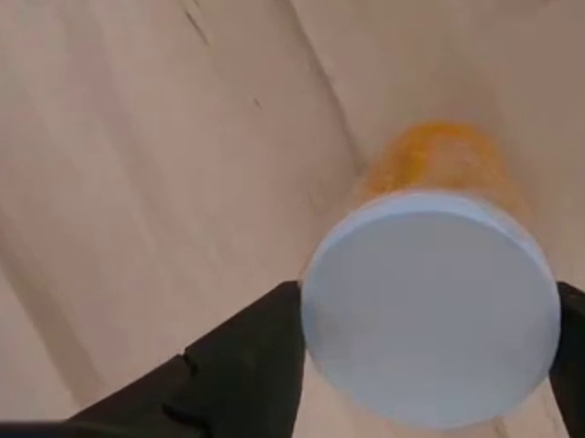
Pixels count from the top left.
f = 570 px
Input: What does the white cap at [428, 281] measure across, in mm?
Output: Approx. 42 mm.
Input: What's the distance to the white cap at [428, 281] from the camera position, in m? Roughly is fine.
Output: Approx. 0.09 m.
